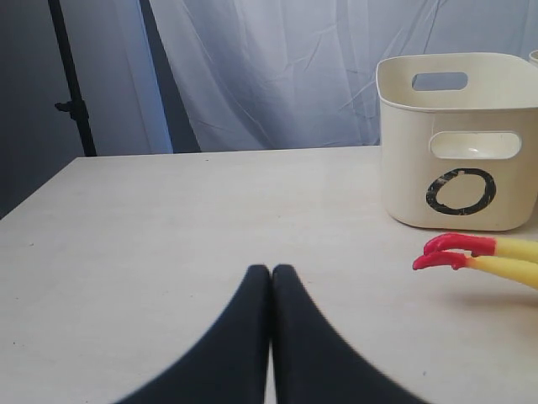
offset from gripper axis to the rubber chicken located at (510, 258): 7.2 in to the right / 3.7 in down
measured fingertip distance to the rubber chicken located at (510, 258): 10.7 in
